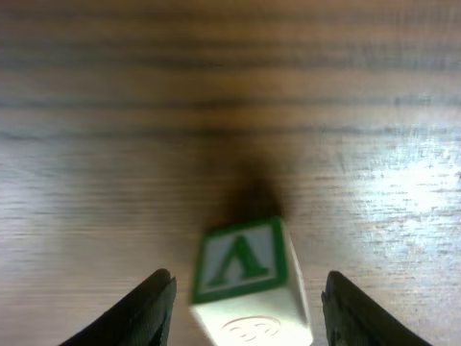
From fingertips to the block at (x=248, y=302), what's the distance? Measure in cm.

Approximately 1.2 cm.

